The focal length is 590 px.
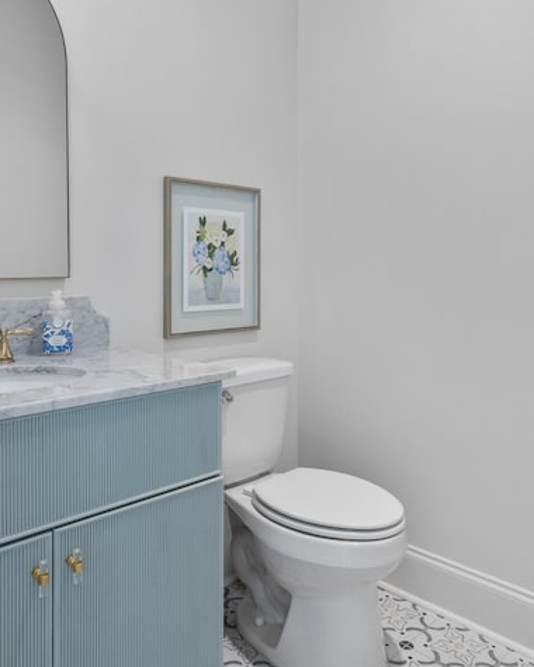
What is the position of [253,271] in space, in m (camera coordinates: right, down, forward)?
(-0.05, -0.23, 2.18)

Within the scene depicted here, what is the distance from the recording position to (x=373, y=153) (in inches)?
81.7

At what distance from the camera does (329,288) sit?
7.40 ft

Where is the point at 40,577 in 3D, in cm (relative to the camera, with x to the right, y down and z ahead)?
(-39, 42, 103)

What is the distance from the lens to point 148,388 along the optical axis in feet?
3.74

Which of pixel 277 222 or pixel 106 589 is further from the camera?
pixel 277 222

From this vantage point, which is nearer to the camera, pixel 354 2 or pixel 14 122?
pixel 14 122

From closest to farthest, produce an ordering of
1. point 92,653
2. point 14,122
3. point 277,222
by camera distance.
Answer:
point 92,653, point 14,122, point 277,222

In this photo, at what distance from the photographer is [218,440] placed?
1.31 m

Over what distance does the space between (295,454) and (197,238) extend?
997 mm

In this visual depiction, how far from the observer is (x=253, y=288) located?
7.18ft

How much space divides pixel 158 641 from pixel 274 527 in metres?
0.47

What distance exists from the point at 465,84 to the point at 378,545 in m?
1.38

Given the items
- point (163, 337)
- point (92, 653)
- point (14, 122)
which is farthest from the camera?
point (163, 337)

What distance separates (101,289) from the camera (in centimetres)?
172

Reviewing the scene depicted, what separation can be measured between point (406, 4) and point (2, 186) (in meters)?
1.43

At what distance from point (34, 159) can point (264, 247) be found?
0.94m

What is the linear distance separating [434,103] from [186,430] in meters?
1.36

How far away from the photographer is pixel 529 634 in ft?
6.01

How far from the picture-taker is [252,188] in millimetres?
2137

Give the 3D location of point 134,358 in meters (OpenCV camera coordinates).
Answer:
(-0.34, 0.06, 1.50)

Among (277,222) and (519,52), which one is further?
(277,222)

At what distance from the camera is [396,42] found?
6.49 feet
